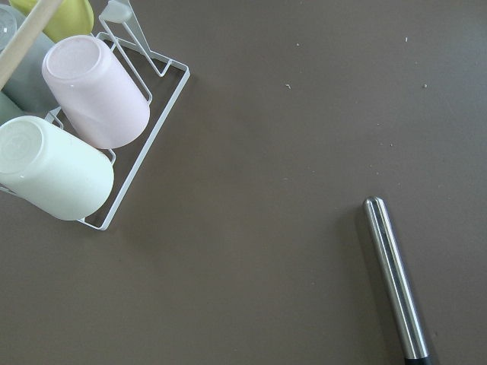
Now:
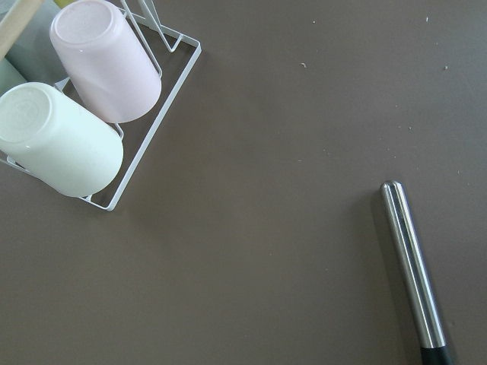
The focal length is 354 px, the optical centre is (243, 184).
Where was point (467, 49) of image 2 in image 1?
[445, 67]
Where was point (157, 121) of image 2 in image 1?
[147, 143]
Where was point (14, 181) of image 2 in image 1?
[11, 203]
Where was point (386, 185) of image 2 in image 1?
[368, 201]
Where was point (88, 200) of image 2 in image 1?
[82, 221]
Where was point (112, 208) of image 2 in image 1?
[105, 228]
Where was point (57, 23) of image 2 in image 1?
[48, 59]
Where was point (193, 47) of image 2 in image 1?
[182, 71]
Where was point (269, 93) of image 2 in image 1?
[256, 114]
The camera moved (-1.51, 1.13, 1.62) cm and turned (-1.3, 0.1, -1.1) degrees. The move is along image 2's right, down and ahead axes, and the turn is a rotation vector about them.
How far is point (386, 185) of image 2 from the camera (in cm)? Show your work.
In image 1: (368, 201)
Lens distortion: small
With the camera's turn undone = (368, 201) rotated by (1.3, -0.1, 1.1) degrees = (367, 195)
Disparity in x = 367 - 386 = -19 px
Pixels from centre = 367 - 243 = 124 px
Depth = (focal length · move right - pixels from centre · move ahead) / disparity = (354 · (-1.51) - 124 · 1.62) / (-19) = (-534.54 - 200.88) / (-19) = -735.42 / (-19) = 38.7 cm
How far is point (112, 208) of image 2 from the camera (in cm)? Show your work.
In image 1: (105, 228)
Lens distortion: small
With the camera's turn undone = (105, 228) rotated by (1.3, -0.1, 1.1) degrees = (104, 217)
Disparity in y = 217 - 208 = 9 px, too small to triangulate
Depth ≈ 39.4 cm
